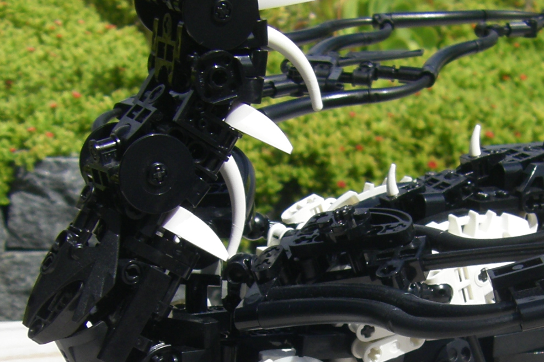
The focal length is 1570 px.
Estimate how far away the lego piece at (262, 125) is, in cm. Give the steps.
Endpoints: (225, 117), (293, 149)
True size ≈ 2.4 cm
Size in pixels = √((293 − 225)² + (149 − 117)²) = 75 px
Distance = focal length × true size / size in pixels = 1570 × 2.4 / 75 = 50.2 cm
